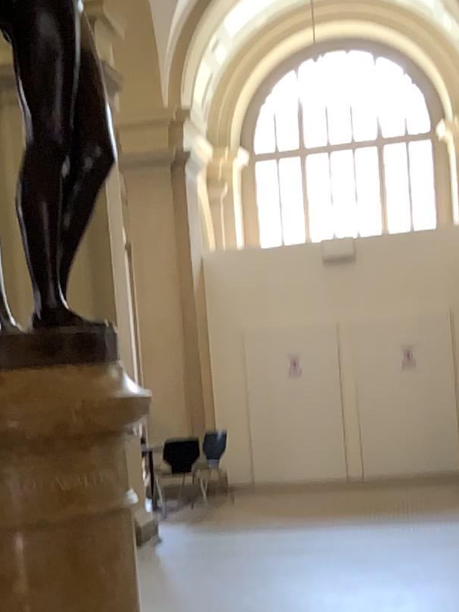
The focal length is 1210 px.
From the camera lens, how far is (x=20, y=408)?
168 centimetres

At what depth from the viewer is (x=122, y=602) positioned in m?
1.83

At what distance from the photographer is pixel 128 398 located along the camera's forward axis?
1.86m

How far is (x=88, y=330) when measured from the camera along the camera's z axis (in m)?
1.85
